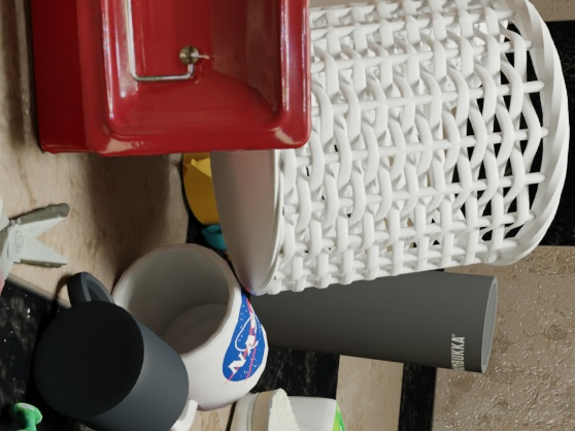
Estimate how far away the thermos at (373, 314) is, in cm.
84.0
